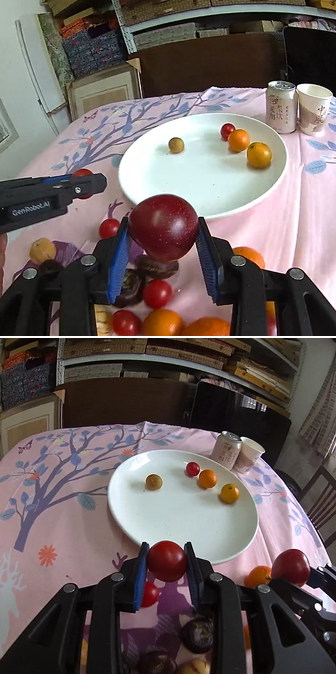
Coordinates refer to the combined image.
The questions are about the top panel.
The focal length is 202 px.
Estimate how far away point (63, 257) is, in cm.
24.0
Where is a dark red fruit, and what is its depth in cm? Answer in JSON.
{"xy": [164, 227], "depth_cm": 9.8}
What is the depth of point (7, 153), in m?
1.041
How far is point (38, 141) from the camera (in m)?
1.262
